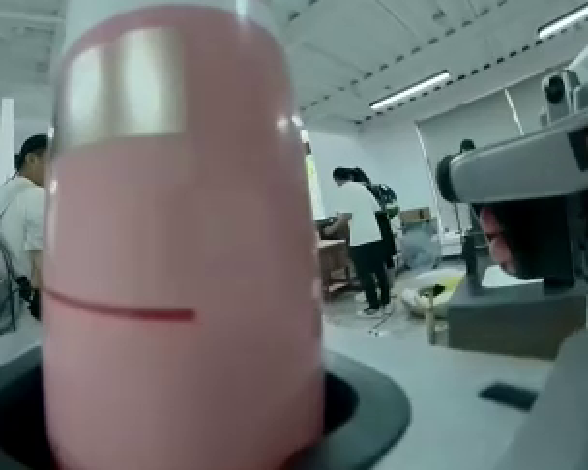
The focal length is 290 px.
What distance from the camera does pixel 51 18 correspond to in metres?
1.085

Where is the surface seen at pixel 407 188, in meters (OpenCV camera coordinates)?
(2.079, -0.782, 5.552)

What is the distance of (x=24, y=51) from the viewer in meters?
1.408

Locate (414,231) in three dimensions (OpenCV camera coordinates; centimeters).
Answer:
(207.3, -3.0, 529.4)

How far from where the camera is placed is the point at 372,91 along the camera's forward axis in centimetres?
433.0

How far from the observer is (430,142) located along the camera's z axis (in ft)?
17.390

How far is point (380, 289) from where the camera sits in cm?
354.4

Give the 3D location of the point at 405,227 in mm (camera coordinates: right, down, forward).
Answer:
(1964, -102, 5461)

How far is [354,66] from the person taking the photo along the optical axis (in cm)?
356.0

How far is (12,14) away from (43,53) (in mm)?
825

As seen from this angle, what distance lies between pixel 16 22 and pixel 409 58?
437.8cm

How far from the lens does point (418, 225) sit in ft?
17.362

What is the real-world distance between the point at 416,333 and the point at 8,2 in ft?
13.705

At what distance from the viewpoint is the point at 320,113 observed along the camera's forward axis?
465.0 centimetres

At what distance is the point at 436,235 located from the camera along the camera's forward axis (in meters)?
5.197

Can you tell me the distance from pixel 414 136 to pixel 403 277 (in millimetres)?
2415
